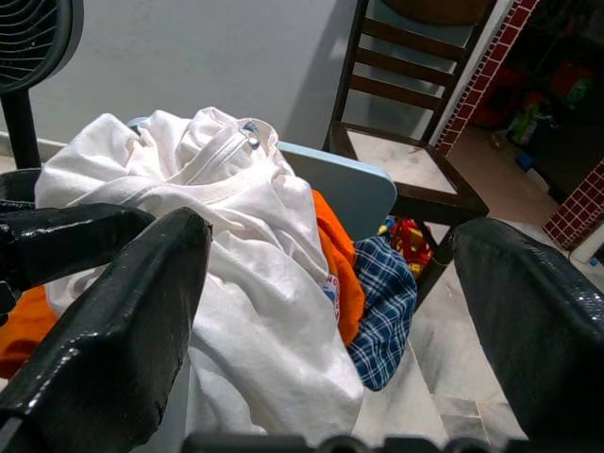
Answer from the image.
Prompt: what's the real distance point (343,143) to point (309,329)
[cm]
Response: Estimated: 86.3 centimetres.

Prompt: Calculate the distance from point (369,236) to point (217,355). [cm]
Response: Approximately 40.6 centimetres.

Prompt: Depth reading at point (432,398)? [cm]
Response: Maybe 100.5 centimetres.

